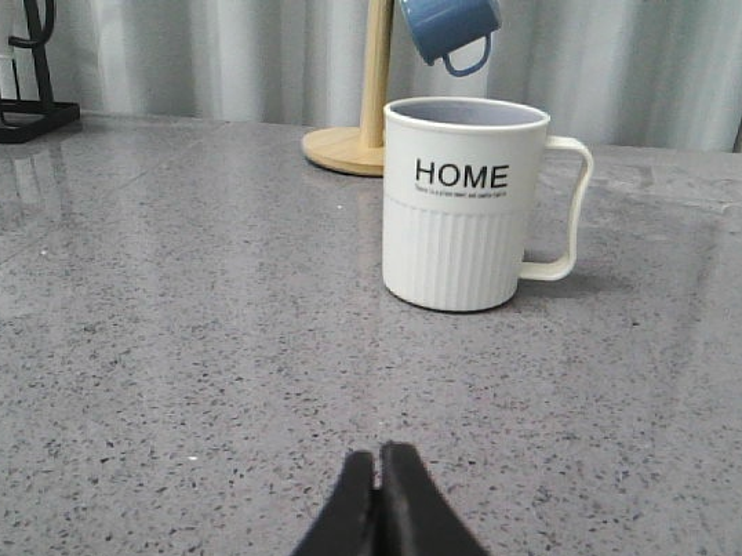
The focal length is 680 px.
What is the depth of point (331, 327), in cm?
33.6
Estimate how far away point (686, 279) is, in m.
0.412
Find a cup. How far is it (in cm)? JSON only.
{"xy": [462, 204], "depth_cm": 32.8}
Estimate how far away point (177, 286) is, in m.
0.369
